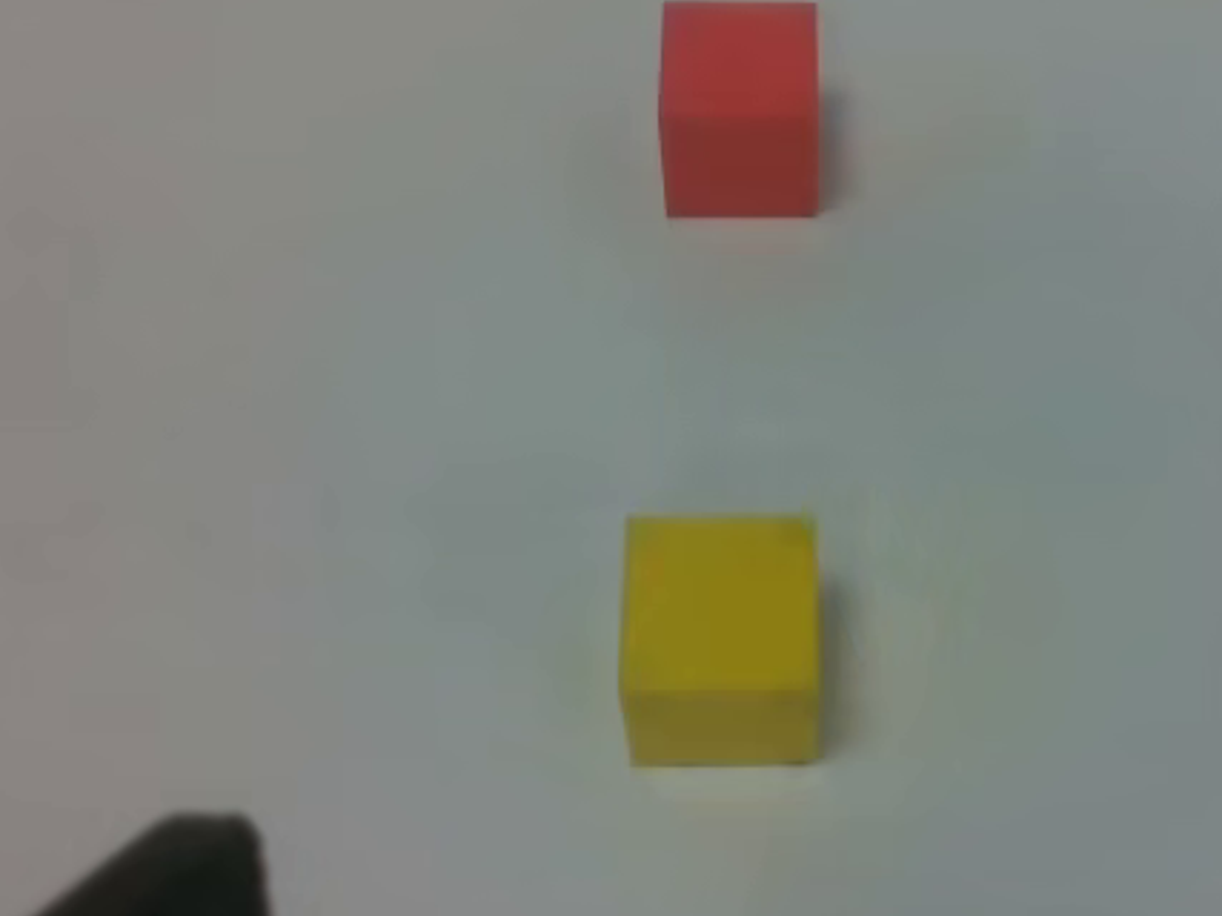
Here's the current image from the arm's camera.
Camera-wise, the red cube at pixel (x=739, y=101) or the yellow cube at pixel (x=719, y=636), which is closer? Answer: yellow cube
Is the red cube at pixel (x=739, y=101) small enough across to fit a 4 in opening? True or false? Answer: true
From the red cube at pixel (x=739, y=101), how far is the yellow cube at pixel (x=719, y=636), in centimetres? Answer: 14.8
